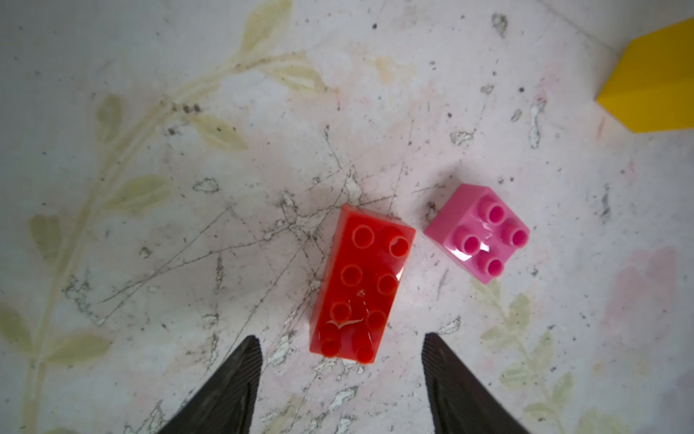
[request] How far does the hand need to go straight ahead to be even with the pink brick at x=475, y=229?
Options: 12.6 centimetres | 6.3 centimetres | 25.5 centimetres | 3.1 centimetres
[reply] 3.1 centimetres
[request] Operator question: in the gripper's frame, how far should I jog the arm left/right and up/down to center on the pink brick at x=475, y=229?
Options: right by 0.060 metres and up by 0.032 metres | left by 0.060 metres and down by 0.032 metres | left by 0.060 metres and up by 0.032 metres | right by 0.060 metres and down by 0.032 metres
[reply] right by 0.060 metres and up by 0.032 metres
